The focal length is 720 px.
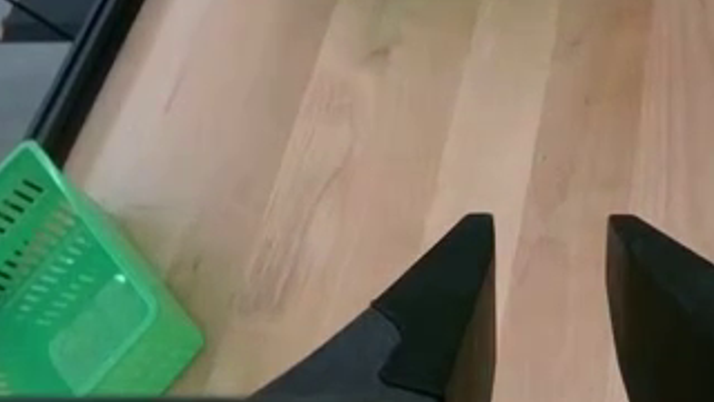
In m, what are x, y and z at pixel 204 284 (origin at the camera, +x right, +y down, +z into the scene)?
(-0.076, 0.042, 0.398)

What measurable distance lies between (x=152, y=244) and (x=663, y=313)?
37.7 cm

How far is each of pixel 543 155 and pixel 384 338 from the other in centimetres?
28.2

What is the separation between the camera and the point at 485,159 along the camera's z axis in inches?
13.80

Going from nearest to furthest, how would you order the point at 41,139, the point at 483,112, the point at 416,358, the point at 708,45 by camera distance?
the point at 416,358
the point at 708,45
the point at 483,112
the point at 41,139

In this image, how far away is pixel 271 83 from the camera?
0.436 meters

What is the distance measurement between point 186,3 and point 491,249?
0.450 metres

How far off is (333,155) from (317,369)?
331mm

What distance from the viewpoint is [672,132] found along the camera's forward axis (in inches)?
12.24

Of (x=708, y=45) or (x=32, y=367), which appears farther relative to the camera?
(x=32, y=367)

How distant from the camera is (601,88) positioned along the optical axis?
0.336 metres

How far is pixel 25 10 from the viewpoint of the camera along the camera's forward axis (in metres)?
1.980

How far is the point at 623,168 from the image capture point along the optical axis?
0.316m

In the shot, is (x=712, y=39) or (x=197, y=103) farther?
(x=197, y=103)

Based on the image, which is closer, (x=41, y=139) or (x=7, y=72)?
(x=41, y=139)

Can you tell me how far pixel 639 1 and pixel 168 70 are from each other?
0.295 meters

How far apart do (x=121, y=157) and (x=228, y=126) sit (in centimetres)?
7.5

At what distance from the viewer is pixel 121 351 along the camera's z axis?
32.4 cm

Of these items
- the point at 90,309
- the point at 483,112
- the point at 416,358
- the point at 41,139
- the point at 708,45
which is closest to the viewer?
the point at 416,358

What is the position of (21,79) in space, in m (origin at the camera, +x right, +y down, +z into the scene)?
(-0.835, -0.315, 1.969)

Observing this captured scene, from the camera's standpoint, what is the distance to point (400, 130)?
1.249 ft

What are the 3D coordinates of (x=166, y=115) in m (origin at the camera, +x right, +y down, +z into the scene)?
(-0.114, -0.054, 0.465)

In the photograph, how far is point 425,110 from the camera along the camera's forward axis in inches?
14.90
